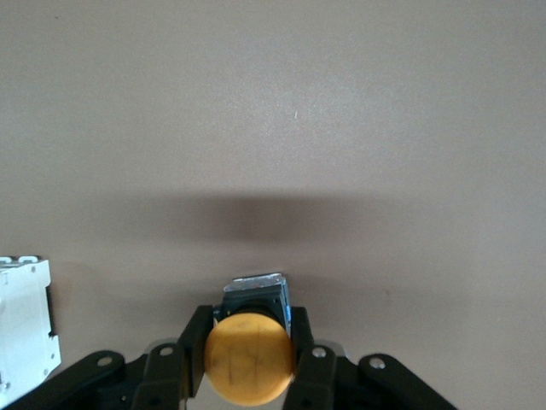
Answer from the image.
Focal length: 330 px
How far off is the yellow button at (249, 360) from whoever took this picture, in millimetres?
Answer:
~133 millimetres.
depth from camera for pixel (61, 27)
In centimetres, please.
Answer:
~19.6 centimetres.
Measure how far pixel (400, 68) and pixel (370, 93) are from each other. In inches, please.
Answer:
~0.9 inches.
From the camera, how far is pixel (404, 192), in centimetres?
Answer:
~20.1 centimetres.
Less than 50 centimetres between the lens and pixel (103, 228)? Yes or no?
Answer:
Yes.
